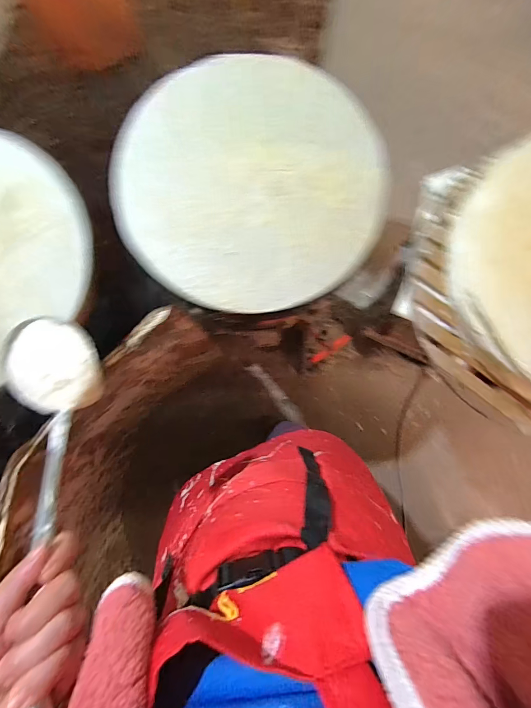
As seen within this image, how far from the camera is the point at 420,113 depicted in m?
1.69

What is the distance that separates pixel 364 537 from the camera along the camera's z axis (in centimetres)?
39.4

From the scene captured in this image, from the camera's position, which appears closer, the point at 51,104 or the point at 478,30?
the point at 51,104

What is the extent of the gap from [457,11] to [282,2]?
4.083ft

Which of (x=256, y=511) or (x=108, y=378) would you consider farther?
(x=108, y=378)

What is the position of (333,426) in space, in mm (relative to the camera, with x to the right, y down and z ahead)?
(267, 287, 1396)

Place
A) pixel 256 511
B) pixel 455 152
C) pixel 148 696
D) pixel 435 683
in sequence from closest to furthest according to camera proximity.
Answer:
pixel 435 683 < pixel 148 696 < pixel 256 511 < pixel 455 152

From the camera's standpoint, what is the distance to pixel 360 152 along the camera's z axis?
1.653ft

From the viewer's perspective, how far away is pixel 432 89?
5.278ft

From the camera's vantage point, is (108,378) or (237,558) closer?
(237,558)

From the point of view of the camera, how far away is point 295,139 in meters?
0.51

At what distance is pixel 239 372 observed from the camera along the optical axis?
1.38 metres

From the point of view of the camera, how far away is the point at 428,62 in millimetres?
1560

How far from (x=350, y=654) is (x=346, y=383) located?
1206 mm

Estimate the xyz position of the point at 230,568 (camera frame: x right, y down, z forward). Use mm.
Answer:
(-34, 208, 345)

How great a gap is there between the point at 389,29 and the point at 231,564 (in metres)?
2.13

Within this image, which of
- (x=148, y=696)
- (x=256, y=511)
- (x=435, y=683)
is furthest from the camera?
(x=256, y=511)

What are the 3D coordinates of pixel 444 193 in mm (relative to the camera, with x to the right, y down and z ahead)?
(289, -259, 572)

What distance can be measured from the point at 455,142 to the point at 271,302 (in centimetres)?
170.2

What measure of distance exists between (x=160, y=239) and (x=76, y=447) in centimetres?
54.7

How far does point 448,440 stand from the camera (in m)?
1.41

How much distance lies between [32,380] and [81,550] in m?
0.80

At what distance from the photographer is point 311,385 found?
1360 mm
